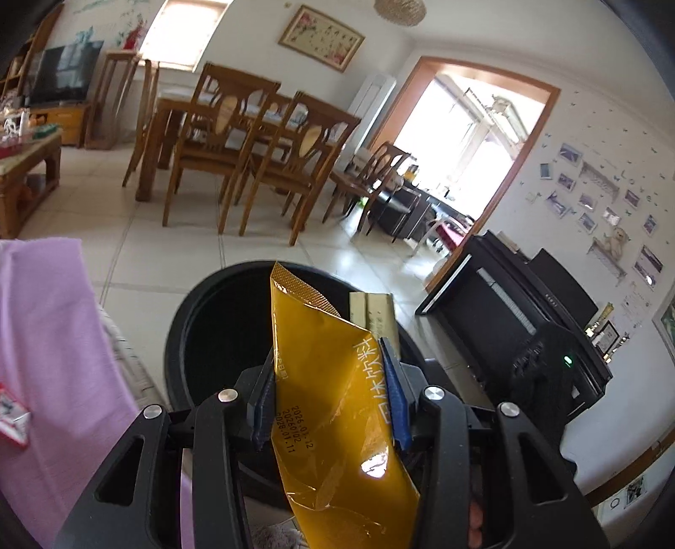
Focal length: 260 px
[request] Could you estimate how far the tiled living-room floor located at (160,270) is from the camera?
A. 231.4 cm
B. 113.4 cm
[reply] B. 113.4 cm
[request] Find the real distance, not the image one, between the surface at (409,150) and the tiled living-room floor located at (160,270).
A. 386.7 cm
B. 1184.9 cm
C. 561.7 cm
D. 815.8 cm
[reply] A. 386.7 cm
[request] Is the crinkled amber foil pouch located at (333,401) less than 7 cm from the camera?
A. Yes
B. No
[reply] B. No
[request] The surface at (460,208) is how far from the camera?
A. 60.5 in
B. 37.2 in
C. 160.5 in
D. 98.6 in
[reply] C. 160.5 in
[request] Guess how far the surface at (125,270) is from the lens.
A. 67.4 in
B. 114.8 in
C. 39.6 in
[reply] C. 39.6 in
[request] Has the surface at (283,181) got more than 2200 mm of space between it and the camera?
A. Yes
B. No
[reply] B. No
